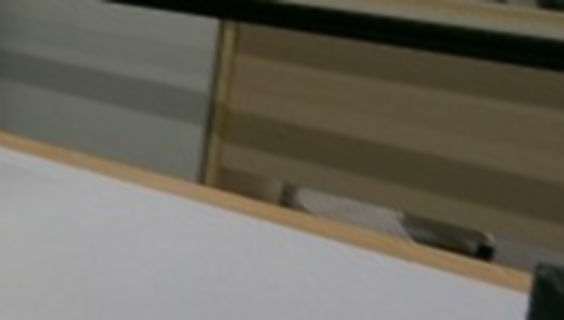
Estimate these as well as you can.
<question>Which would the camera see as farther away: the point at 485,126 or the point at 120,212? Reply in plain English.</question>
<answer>When the point at 485,126 and the point at 120,212 are compared by camera distance, the farther is the point at 485,126.</answer>
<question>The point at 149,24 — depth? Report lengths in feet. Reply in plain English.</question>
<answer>The distance from the camera to the point at 149,24 is 5.2 feet.</answer>
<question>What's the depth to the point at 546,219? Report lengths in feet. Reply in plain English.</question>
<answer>From where the picture was taken, the point at 546,219 is about 4.7 feet away.</answer>
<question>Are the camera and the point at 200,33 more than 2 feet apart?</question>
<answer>Yes.</answer>
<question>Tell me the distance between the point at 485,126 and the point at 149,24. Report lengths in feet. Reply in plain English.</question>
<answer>As the crow flies, the point at 485,126 to the point at 149,24 is 2.4 feet.</answer>
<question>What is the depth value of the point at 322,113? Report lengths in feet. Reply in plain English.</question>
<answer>The distance between the lens and the point at 322,113 is 5.0 feet.</answer>
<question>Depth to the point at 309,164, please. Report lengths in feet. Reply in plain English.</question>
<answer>The camera's distance to the point at 309,164 comes out to 5.2 feet.</answer>
